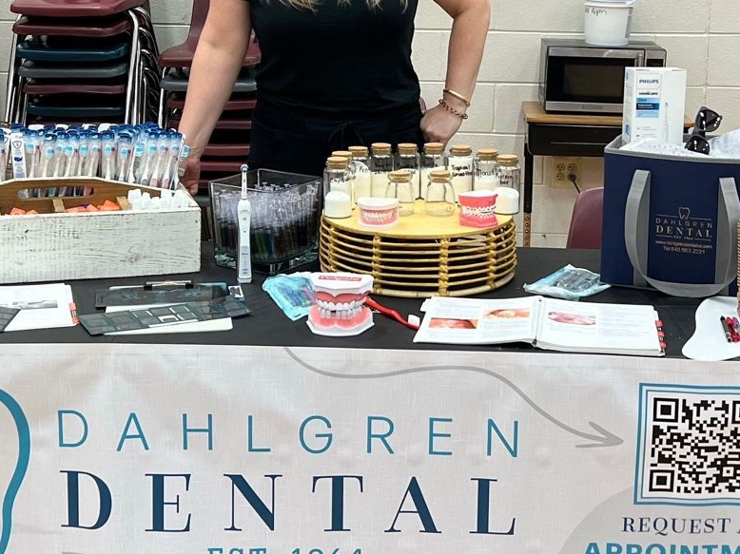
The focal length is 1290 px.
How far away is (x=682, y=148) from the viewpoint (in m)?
2.35

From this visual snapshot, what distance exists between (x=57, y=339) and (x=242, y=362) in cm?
30

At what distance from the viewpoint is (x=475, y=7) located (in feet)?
10.1

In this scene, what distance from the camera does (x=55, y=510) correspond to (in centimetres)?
210

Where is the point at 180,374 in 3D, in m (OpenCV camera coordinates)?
(-0.30, 0.16, 2.06)

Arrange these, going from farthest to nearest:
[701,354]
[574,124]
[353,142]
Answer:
1. [574,124]
2. [353,142]
3. [701,354]

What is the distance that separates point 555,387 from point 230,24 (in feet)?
4.36

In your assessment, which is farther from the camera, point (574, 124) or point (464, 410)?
point (574, 124)

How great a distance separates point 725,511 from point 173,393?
2.91 ft

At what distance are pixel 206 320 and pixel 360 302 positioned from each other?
260 millimetres

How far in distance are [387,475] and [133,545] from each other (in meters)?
0.43

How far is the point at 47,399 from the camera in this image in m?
2.07

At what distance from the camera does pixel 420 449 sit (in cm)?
207

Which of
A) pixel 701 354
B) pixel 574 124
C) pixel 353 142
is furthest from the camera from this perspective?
pixel 574 124

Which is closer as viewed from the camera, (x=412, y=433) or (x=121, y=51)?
(x=412, y=433)

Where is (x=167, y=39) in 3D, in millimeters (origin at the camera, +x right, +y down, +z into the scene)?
(-782, -919, 4949)

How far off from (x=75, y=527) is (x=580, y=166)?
3.32m

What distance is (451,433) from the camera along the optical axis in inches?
81.1

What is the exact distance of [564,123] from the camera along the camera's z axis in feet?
14.8

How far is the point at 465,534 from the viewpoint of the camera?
2.09 metres

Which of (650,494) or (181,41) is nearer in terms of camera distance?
(650,494)

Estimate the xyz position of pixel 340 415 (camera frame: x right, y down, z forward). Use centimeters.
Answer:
(-5, 22, 206)

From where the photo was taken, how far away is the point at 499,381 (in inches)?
80.4
